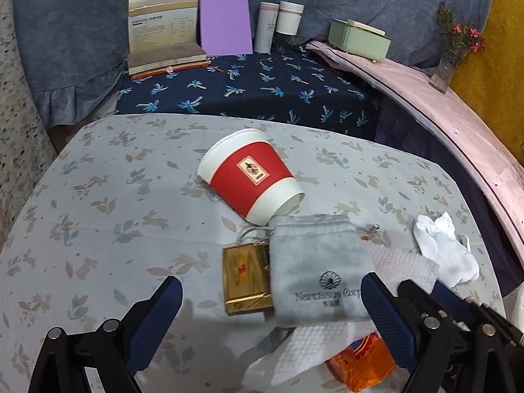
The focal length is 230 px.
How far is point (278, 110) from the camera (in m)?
0.48
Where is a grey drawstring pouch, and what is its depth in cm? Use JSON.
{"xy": [318, 266], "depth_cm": 14.3}
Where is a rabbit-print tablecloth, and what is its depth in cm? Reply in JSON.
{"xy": [111, 228], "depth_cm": 18.3}
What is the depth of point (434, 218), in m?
0.25
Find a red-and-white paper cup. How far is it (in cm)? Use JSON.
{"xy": [250, 176], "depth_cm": 19.7}
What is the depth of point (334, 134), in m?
0.33
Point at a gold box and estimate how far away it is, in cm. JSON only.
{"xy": [246, 281], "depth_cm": 14.2}
